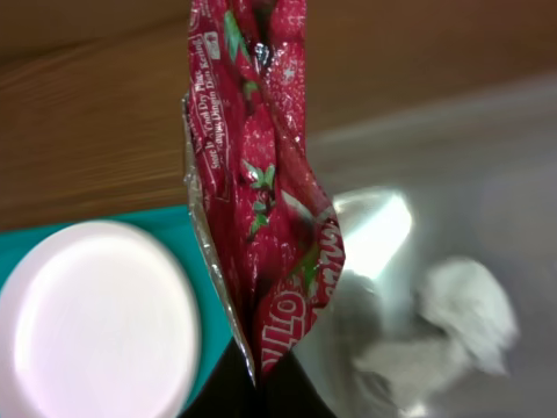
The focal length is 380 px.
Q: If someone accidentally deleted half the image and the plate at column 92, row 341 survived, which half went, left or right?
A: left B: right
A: B
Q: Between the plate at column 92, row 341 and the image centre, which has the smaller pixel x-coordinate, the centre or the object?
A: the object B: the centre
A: A
